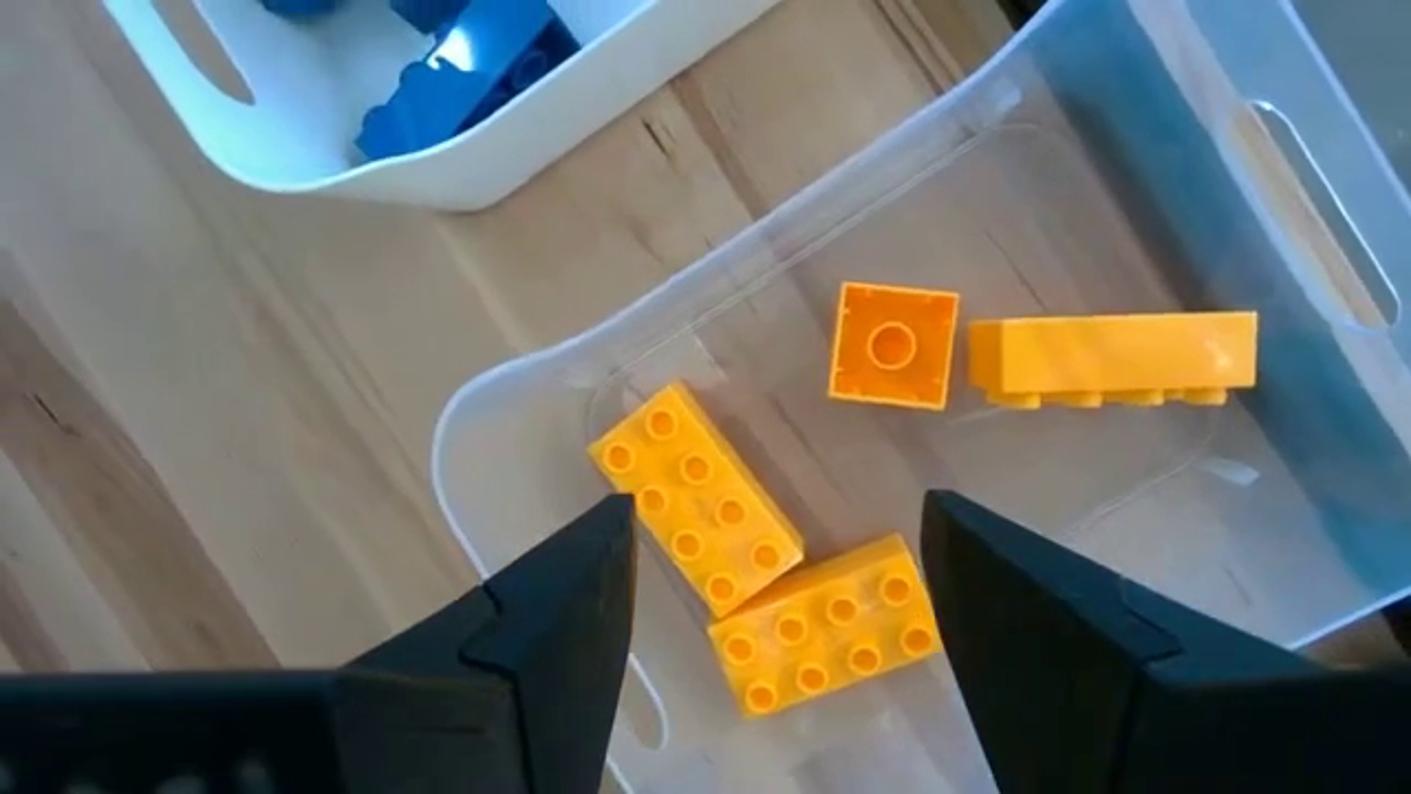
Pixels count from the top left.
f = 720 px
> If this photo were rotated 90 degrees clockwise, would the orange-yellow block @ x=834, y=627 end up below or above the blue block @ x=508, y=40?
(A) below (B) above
A
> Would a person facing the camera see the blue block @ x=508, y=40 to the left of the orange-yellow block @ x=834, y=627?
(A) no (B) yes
A
